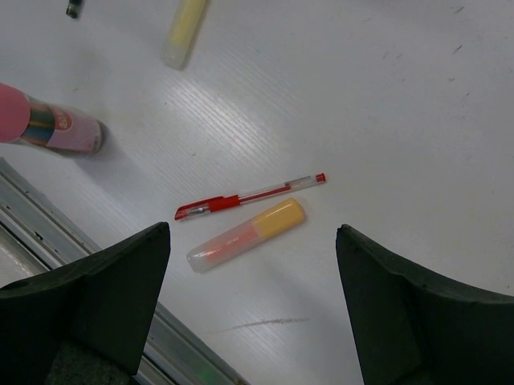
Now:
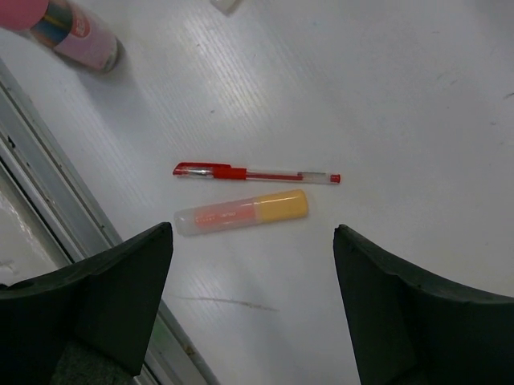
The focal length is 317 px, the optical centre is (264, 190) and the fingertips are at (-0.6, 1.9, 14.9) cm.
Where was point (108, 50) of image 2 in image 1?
[93, 133]
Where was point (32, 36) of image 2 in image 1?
[25, 141]
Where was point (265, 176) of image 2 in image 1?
[256, 196]
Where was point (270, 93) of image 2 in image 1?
[238, 122]
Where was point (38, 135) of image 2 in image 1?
[59, 222]
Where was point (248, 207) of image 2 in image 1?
[248, 228]
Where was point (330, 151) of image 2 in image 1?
[308, 154]
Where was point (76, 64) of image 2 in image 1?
[70, 153]
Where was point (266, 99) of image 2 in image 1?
[236, 128]
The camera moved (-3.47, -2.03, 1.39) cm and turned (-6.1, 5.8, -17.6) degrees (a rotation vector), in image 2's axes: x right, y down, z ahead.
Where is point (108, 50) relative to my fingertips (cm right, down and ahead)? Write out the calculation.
Same point in image 1: (93, 133)
Lens distortion: small
Without the rotation = (93, 133) rotated by (6.1, -5.8, 17.6) degrees = (76, 33)
Shift in x = 76 - 108 = -32 px
Pixels from centre = 76 - 264 = -188 px
Depth = (focal length · move right - pixels from centre · move ahead) / shift = (317 · (-3.47) - (-188) · 1.39) / (-32) = (-1099.99 - (-261.32)) / (-32) = -838.67 / (-32) = 26.2 cm
Right of the camera ≈ -13.0 cm
Down from the camera ≈ -11.7 cm
From the fingertips = (right, down, depth) - fingertips = (-13.0, -11.7, 26.2) - (-0.6, 1.9, 14.9) = (-12.4, -13.6, 11.3) cm
Between the fingers? no
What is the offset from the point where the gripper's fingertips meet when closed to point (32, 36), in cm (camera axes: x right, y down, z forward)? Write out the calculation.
Same point in image 1: (25, 141)
Lens distortion: small
Without the rotation = (25, 141) rotated by (6.1, -5.8, 17.6) degrees = (-4, 15)
Shift in x = -4 - 32 = -36 px
Pixels from centre = -4 - 264 = -268 px
Depth = (focal length · move right - pixels from centre · move ahead) / shift = (317 · (-3.47) - (-268) · 1.39) / (-36) = (-1099.99 - (-372.52)) / (-36) = -727.47 / (-36) = 20.2 cm
Right of the camera ≈ -15.0 cm
Down from the camera ≈ -10.0 cm
From the fingertips = (right, down, depth) - fingertips = (-15.0, -10.0, 20.2) - (-0.6, 1.9, 14.9) = (-14.4, -11.9, 5.3) cm
Between the fingers? no
